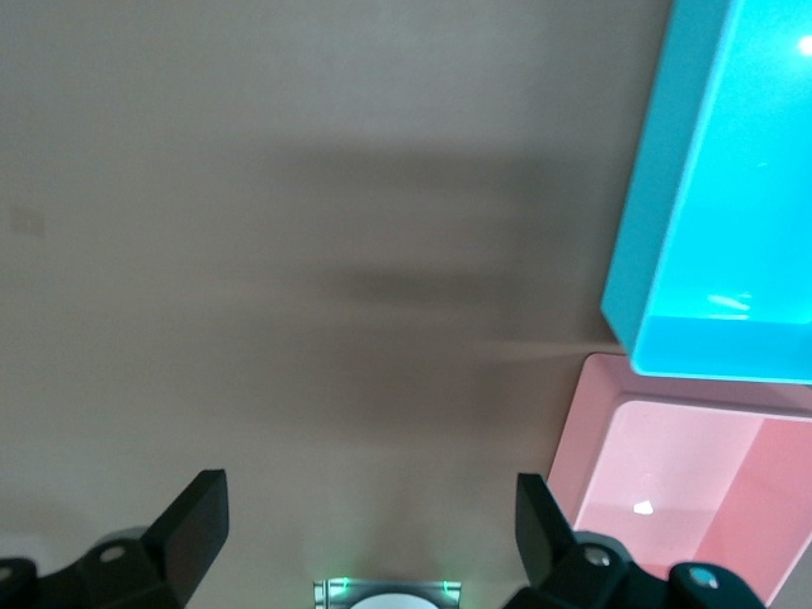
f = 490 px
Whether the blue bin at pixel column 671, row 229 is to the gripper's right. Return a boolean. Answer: True
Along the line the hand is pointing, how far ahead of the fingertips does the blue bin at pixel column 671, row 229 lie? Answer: Close to 20.3 centimetres.
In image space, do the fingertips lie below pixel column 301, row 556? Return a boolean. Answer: False.
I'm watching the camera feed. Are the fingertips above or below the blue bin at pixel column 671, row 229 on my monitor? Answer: In the photo, the fingertips are below the blue bin at pixel column 671, row 229.
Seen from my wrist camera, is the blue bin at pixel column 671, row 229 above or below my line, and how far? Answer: Offset is 9.3 centimetres up.
